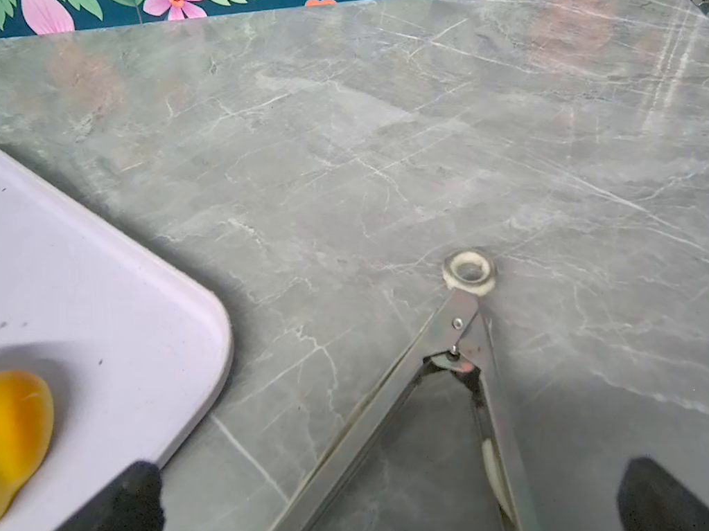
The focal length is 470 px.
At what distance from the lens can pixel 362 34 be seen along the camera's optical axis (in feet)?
1.158

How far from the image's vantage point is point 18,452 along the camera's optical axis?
0.587 ft

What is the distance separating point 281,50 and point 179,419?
26.7cm

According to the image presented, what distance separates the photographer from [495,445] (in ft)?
0.557

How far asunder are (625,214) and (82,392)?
25.7cm

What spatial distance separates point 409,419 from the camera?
0.602ft

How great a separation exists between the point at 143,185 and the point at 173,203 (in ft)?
0.093

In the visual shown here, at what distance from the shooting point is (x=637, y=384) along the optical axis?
177 millimetres

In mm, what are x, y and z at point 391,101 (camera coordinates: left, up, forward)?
(-26, 102, 298)

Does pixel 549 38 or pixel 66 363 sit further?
pixel 549 38

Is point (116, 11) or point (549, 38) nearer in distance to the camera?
point (549, 38)

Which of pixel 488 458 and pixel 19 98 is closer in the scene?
pixel 488 458

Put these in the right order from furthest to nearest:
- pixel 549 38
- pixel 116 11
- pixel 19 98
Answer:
pixel 116 11 → pixel 19 98 → pixel 549 38

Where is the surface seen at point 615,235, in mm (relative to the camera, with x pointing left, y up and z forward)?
(-126, 14, 216)

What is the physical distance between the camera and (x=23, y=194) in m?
0.286

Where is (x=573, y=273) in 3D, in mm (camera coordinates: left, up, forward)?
(-101, -3, 208)

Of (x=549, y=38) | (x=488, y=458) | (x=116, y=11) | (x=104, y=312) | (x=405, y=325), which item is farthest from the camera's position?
(x=116, y=11)

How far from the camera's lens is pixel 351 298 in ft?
0.713

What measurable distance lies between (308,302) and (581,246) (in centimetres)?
13.1

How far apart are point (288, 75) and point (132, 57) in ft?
0.454

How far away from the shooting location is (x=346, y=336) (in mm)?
207

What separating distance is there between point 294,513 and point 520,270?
0.131 metres

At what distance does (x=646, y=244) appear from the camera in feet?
0.693
